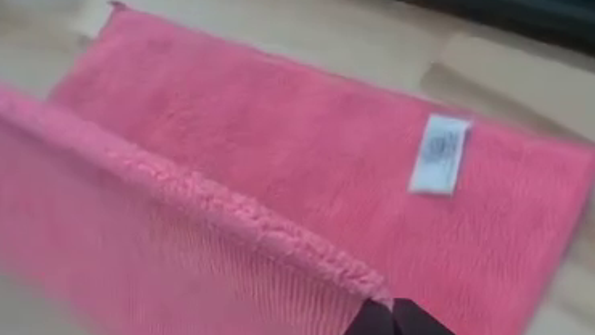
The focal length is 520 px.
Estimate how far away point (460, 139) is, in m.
0.24
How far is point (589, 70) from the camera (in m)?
0.24
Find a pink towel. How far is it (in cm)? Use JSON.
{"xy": [304, 137], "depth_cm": 26.3}
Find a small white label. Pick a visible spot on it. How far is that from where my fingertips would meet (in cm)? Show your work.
Where the fingertips would meet: at (380, 319), depth ≈ 10.9 cm
Small white label: at (433, 179), depth ≈ 23.4 cm
Forward = object depth - fingertip depth = 23.4 - 10.9 = 12.5 cm
Right of the fingertips ≈ 3.6 cm
Down from the fingertips ≈ -4.1 cm
Straight-line distance = √(forward² + right² + down²) = √(12.5² + 3.6² + (-4.1)²) = 13.6 cm
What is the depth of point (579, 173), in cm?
21.8
